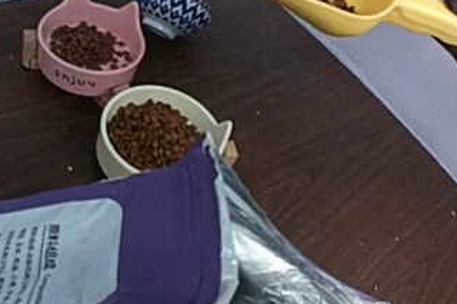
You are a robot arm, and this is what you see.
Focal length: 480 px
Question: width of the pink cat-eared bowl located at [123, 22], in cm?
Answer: 12.9 cm

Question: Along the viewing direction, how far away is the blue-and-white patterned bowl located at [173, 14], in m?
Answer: 0.600 m

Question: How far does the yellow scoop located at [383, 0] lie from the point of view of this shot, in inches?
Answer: 11.1 in

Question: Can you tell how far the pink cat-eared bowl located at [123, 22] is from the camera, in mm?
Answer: 575 mm

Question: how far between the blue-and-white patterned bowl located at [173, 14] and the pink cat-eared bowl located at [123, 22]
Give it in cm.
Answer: 6.8 cm

